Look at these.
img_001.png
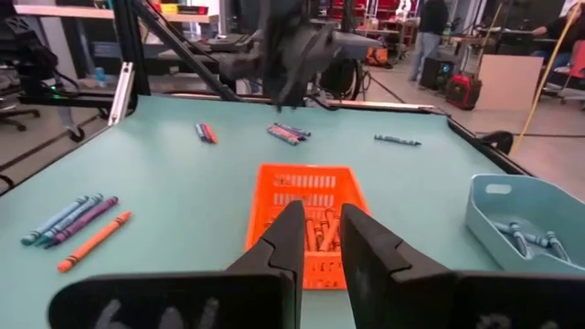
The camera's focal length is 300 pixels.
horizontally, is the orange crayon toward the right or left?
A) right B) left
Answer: B
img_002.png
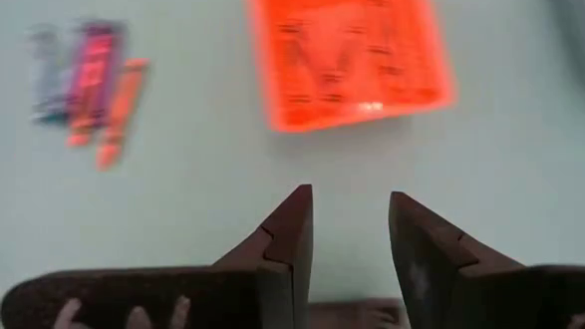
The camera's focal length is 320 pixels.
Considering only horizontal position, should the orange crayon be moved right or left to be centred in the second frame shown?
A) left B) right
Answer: B
